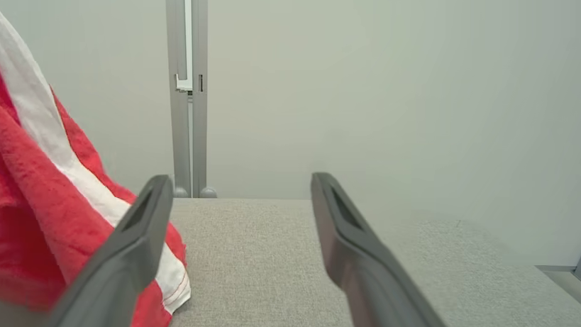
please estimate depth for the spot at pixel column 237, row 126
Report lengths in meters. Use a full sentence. The distance between the lens and the spot at pixel column 237, row 126 is 0.759 m.
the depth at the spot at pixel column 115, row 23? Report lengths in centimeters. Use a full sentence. In this image, the depth of the spot at pixel column 115, row 23 is roughly 63.3 cm.
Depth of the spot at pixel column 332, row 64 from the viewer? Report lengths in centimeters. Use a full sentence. Seen from the camera, the spot at pixel column 332, row 64 lies at a depth of 73.2 cm.
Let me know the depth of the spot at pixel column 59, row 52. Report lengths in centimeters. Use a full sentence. Along the camera's viewing axis, the spot at pixel column 59, row 52 is 63.2 cm out.
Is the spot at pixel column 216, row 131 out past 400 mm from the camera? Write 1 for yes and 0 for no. 1
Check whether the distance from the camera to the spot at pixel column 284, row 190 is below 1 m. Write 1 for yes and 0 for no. 1
